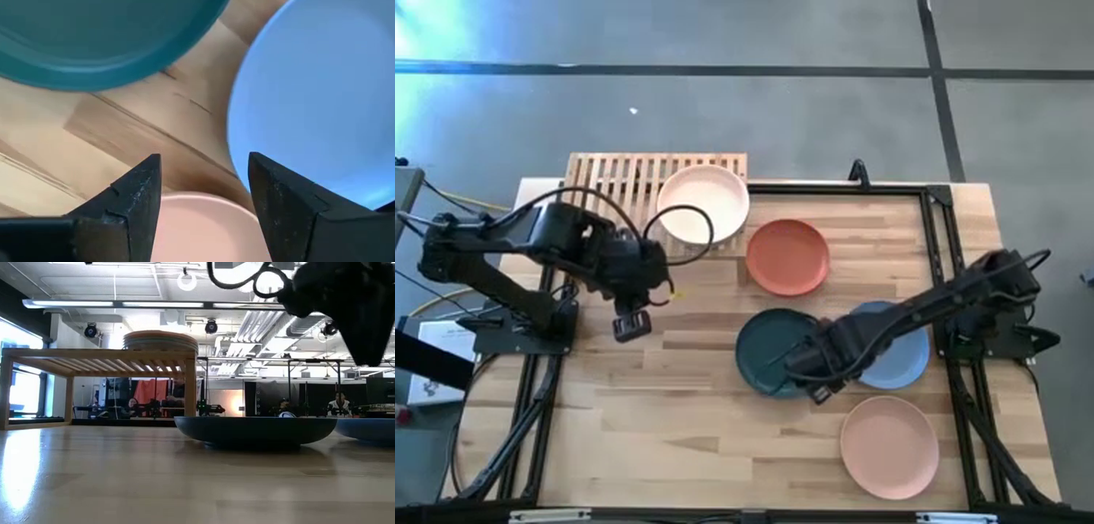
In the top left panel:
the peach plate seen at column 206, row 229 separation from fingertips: 16.9 centimeters
